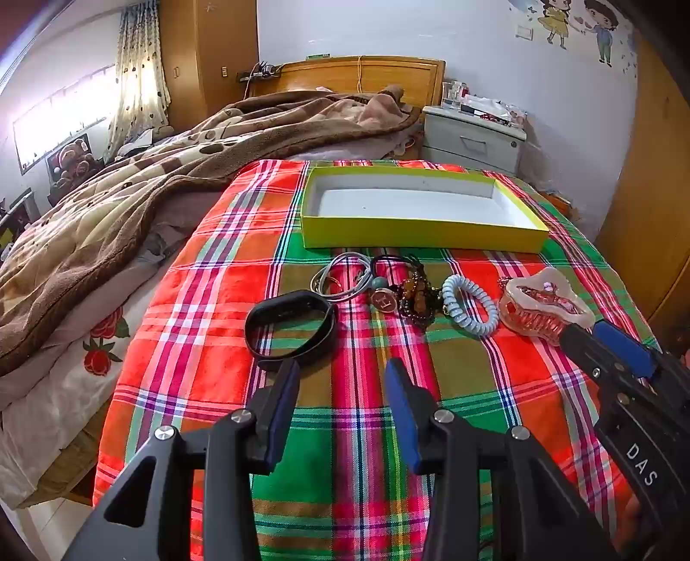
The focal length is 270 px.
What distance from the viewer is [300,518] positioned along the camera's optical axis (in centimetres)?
9.7

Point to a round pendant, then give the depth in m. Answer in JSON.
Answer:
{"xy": [384, 301], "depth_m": 0.191}

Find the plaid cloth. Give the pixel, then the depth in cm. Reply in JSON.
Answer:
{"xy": [367, 432], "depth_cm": 13.3}

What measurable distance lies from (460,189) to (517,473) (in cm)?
38.4

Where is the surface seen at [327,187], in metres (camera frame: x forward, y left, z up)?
(0.346, 0.020, 0.152)

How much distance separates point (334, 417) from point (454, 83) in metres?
1.499

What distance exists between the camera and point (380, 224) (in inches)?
9.10

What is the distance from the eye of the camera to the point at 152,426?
0.124 m

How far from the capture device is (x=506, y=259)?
0.243 m

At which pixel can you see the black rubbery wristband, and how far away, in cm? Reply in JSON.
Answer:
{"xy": [291, 328], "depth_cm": 18.6}

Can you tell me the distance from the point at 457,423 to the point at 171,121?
107.98 inches

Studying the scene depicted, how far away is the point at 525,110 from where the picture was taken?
82.1cm

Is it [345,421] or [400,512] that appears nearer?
[400,512]

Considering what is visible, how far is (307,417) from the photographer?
0.455 ft

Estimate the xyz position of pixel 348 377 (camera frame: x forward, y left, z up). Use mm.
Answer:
(160, -5, -50)

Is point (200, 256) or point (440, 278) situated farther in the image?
point (200, 256)

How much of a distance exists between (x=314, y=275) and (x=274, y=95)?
1.439 meters

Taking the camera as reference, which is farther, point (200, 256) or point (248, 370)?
point (200, 256)

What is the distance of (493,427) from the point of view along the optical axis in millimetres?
128

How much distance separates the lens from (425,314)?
0.611 feet
